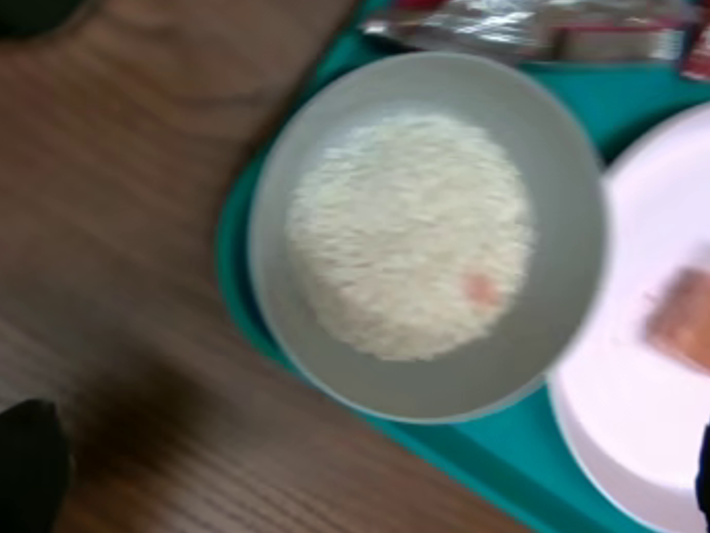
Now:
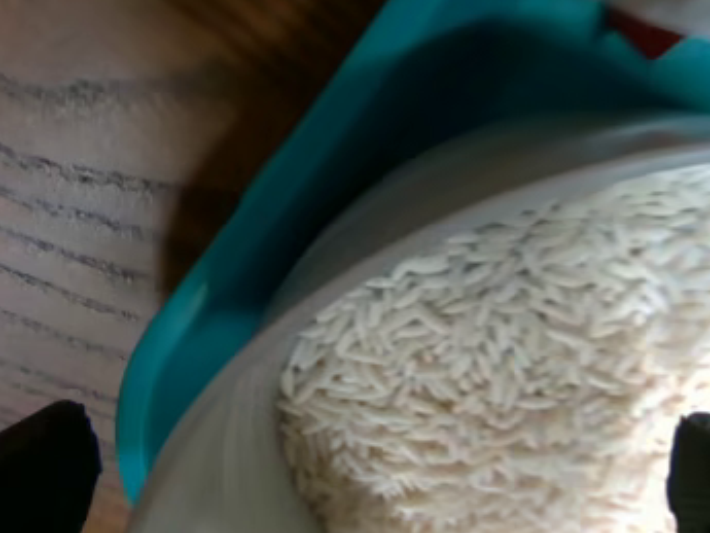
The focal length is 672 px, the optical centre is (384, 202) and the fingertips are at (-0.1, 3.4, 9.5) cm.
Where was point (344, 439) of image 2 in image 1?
[317, 248]
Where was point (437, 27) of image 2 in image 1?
[347, 64]
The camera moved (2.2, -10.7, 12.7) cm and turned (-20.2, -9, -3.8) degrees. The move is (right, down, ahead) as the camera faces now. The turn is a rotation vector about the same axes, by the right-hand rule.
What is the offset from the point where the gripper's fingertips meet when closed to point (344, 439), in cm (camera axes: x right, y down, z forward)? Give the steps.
Same point in image 1: (317, 248)
Lens distortion: small
With the camera's turn undone = (317, 248) rotated by (20.2, 9, 3.8) degrees = (428, 4)
Parallax in y = 4 - 439 = -435 px
Pixels from centre = 4 - 202 = -198 px
Depth = (focal length * move down - pixels from centre * move ahead) / parallax = (672 * (-10.7) - (-198) * 12.7) / (-435) = (-7190.4 - (-2514.6)) / (-435) = -4675.8 / (-435) = 10.7 cm
Right of the camera = (x - centre x) * depth / focal length = (344 - 384) * 10.7 / 672 = -0.6 cm
Down from the camera = (y - centre y) * depth / focal length = (439 - 202) * 10.7 / 672 = 3.8 cm
Offset = (right, down, depth) - fingertips = (-0.6, 3.8, 10.7) - (-0.1, 3.4, 9.5) = (-0.5, 0.4, 1.2) cm
Between the fingers? maybe
